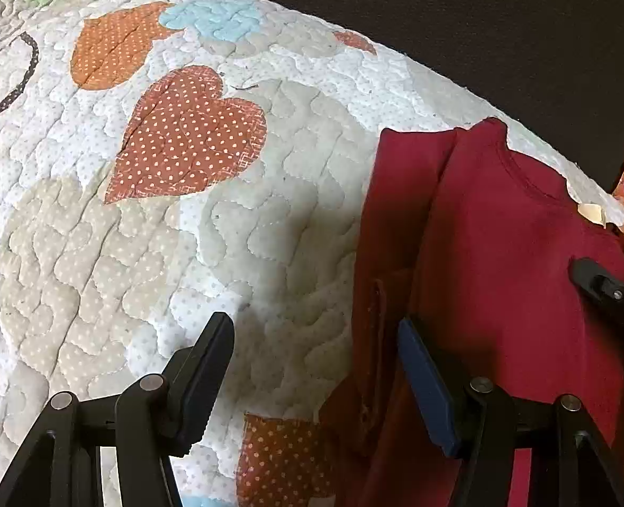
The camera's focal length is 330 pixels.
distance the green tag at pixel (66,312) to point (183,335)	not in this picture
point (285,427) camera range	132 millimeters
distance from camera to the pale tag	189 millimeters
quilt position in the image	(160,268)
